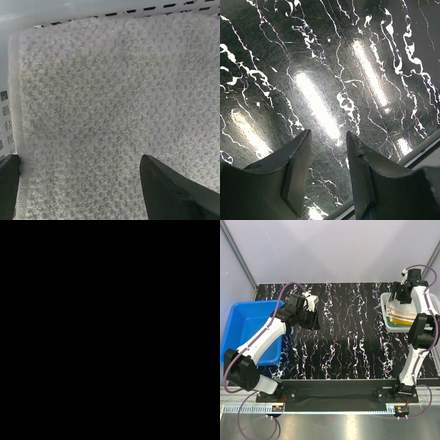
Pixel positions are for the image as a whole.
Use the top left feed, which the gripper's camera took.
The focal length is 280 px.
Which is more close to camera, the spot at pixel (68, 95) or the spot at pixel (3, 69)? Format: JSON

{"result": "spot at pixel (68, 95)"}

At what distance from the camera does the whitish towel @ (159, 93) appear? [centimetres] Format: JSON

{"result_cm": 16}

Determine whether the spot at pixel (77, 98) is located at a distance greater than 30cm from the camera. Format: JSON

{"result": false}

